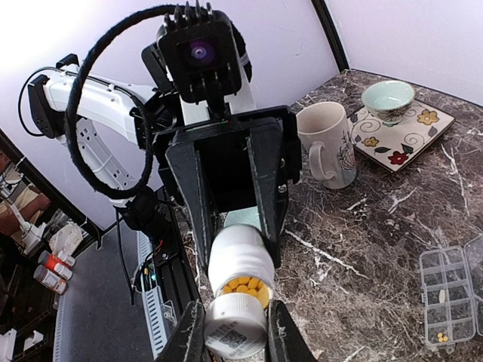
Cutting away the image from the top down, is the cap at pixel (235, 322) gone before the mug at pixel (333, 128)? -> No
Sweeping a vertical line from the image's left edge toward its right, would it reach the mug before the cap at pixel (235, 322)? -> No
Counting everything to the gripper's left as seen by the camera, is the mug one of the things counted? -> No
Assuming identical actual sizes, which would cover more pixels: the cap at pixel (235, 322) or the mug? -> The cap
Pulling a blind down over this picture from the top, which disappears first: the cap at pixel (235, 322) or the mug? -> The mug
